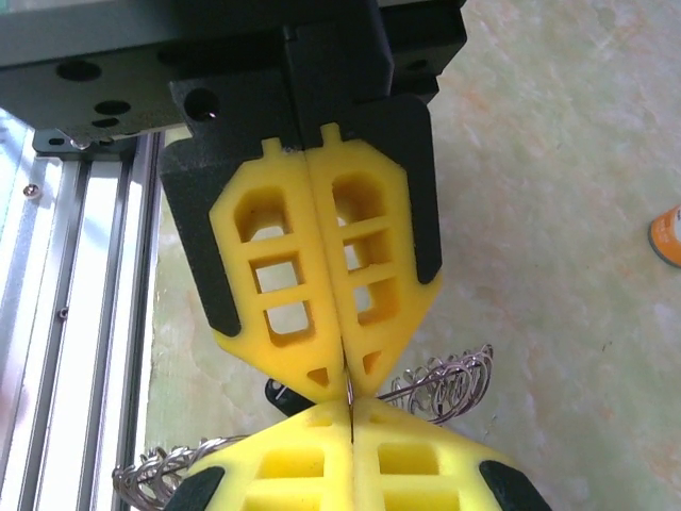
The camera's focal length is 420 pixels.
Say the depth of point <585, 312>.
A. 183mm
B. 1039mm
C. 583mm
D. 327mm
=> D
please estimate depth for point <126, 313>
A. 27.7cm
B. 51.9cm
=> A
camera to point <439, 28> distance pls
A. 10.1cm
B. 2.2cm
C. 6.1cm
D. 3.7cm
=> A
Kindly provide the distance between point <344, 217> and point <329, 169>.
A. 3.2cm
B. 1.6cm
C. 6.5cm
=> B
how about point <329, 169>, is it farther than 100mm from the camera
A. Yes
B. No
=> B
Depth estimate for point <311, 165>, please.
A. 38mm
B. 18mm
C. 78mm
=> C
